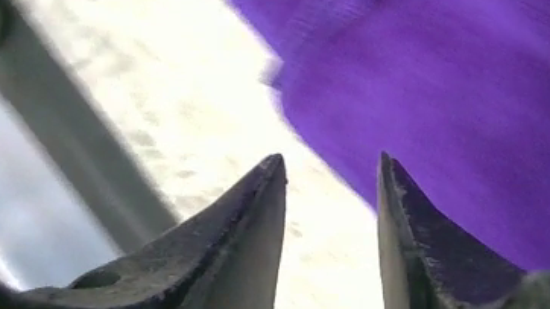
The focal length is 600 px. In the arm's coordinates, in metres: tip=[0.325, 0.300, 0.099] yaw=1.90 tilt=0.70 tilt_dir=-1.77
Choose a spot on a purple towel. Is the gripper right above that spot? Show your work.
Purple towel: at (468, 14)
Spot straight below the gripper: (472, 53)
Offset right in the picture ≈ -0.003 m
Offset up in the picture ≈ 0.014 m
Picture right, in the arm's axes = (cos(yaw), sin(yaw)) = (cos(1.90), sin(1.90)) = (-0.323, 0.946)
Picture up, in the arm's axes = (-sin(yaw), cos(yaw)) = (-0.946, -0.323)
Move = offset right × picture right + offset up × picture up = -0.003 × (-0.323, 0.946) + 0.014 × (-0.946, -0.323) = (-0.012, -0.007) m
Goal = tip + move = (0.325, 0.300) + (-0.012, -0.007) = (0.313, 0.293) m
Distance to move = √((-0.012)² + (-0.007)²) = 0.014 m
Lined up (within 0.02 m)? 0.014 < 0.02, so yes
